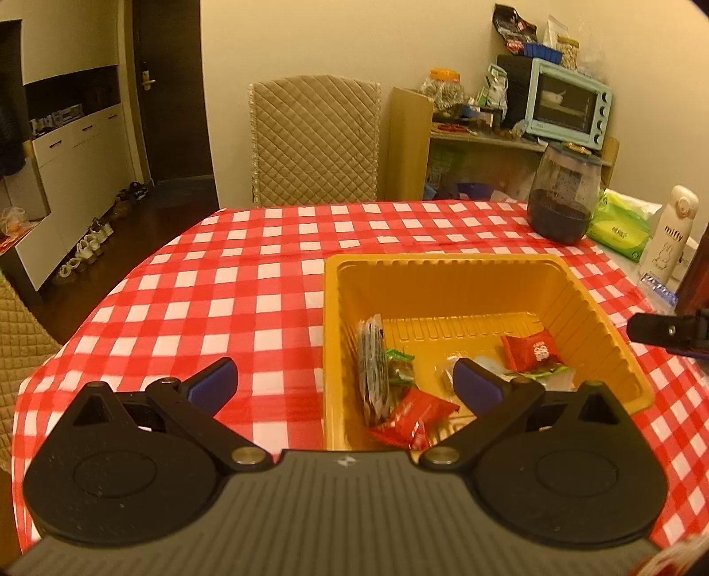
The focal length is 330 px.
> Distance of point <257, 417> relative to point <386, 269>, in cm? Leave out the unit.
18.3
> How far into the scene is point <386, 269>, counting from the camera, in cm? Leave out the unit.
32.3
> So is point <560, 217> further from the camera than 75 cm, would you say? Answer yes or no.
No
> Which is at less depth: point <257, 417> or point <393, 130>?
point <257, 417>
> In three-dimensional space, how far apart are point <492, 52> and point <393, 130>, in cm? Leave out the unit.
59.1
